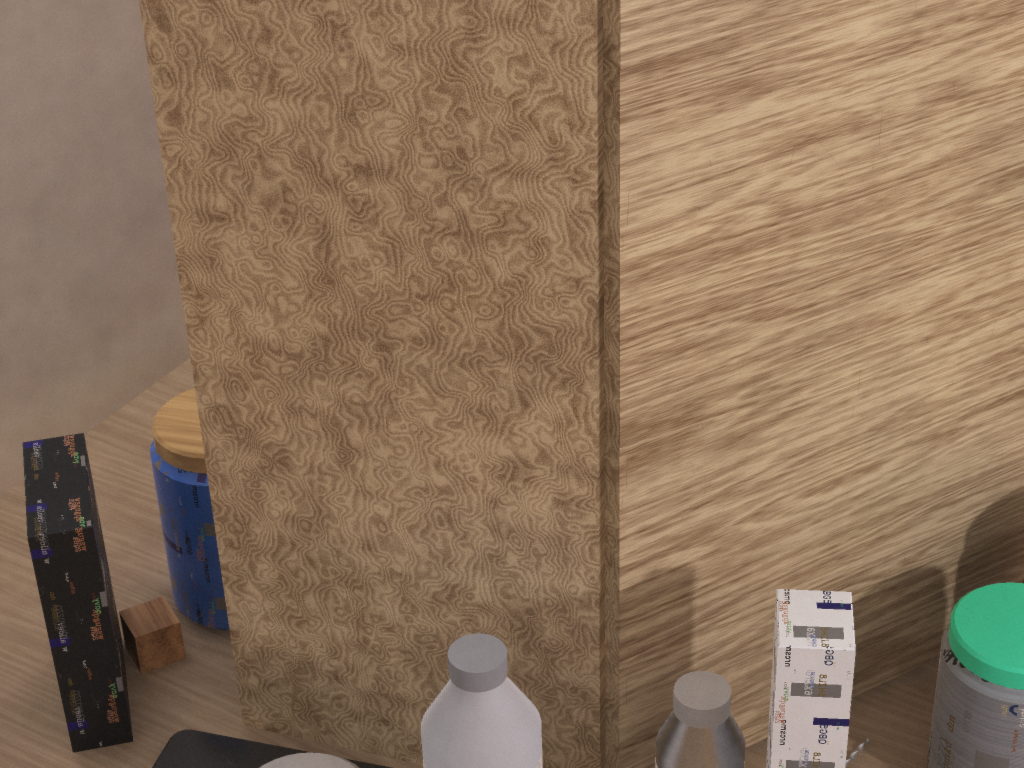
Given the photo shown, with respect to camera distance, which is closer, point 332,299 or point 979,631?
point 332,299

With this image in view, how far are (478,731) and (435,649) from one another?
4.54 inches

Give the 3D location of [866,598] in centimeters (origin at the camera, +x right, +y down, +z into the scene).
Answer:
(20.8, 12.6, 113.0)

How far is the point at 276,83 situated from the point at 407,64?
70 millimetres

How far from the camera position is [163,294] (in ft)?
5.323

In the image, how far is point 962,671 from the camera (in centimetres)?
104.8

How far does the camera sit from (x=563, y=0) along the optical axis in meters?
0.844

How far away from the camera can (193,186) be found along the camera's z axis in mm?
963

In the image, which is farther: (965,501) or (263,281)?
(965,501)

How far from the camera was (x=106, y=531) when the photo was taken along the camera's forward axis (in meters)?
1.336

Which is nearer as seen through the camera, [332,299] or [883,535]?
[332,299]

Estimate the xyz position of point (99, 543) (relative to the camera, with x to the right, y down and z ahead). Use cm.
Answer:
(-24.0, 9.3, 112.2)

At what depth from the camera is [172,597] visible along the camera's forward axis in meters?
1.274

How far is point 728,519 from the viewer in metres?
1.032

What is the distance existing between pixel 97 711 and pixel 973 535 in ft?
1.748

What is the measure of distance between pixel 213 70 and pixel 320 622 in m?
0.339

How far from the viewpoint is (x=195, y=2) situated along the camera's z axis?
90.5cm

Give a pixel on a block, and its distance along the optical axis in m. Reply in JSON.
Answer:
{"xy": [152, 634], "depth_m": 1.201}
